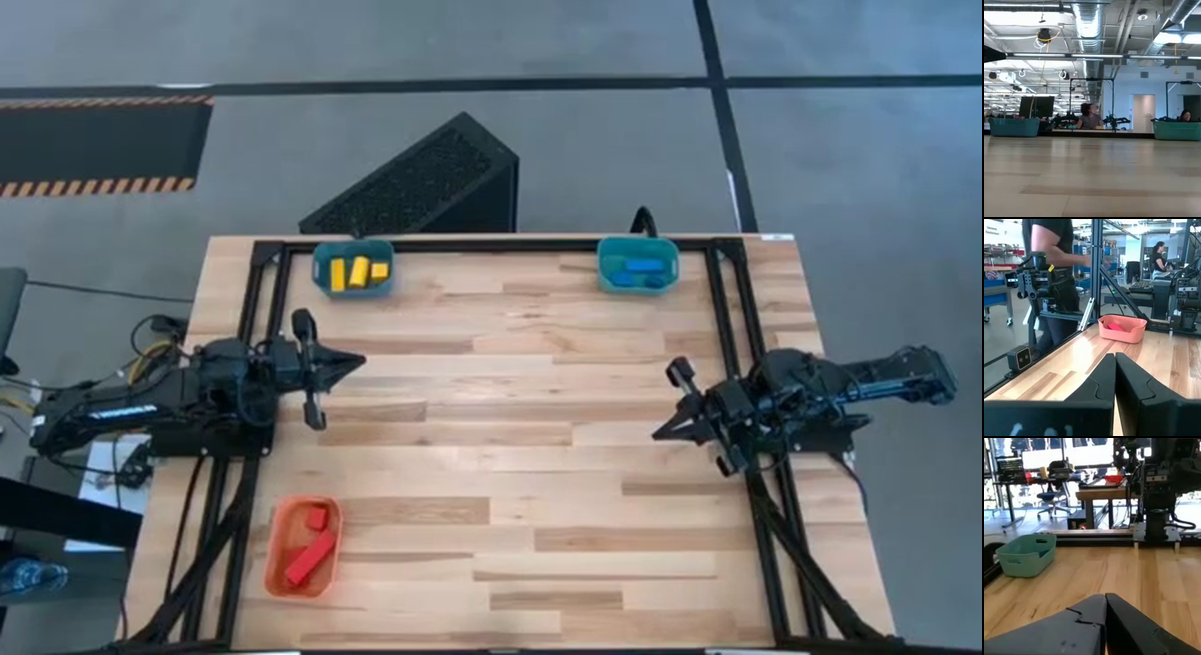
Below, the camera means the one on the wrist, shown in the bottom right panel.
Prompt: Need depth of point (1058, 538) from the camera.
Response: about 0.82 meters

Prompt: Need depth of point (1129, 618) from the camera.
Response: about 0.08 meters

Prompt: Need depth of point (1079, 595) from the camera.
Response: about 0.51 meters

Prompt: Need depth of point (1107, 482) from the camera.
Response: about 2.43 meters

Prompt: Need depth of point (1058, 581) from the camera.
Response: about 0.57 meters

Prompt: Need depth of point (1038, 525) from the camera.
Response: about 4.47 meters

